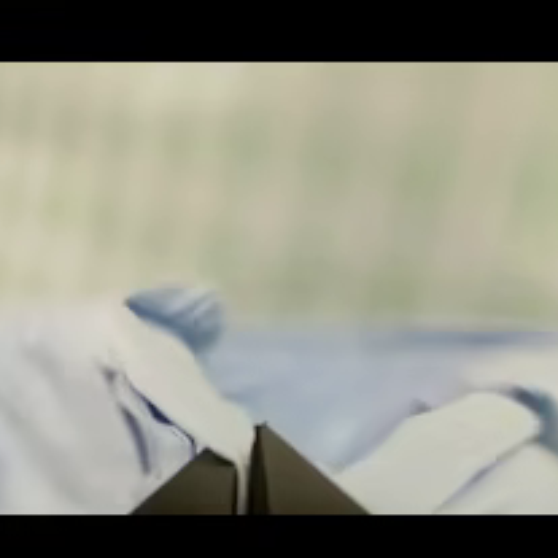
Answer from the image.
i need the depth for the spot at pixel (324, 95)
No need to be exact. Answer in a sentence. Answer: Its depth is about 0.43 m.
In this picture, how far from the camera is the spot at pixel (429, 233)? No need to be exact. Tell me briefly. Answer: Maybe 0.40 m.
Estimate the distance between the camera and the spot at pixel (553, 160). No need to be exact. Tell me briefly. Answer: 0.36 m, roughly.
